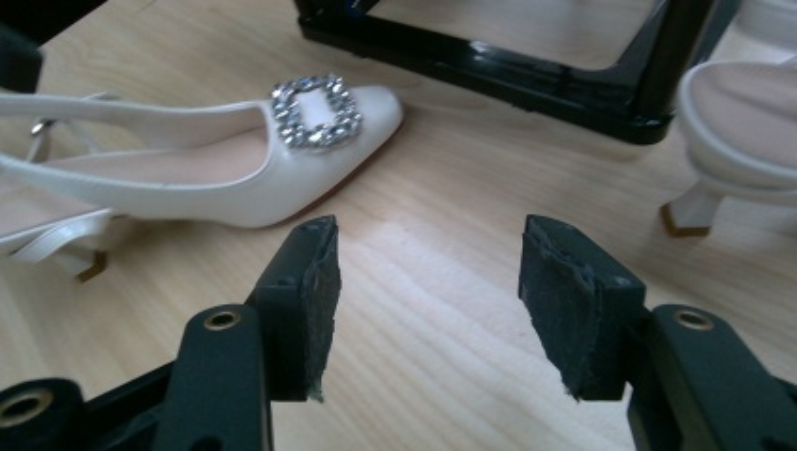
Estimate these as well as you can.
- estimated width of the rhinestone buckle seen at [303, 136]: 1.6 inches
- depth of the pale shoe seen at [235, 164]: 9.2 inches
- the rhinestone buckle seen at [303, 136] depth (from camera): 8.1 inches
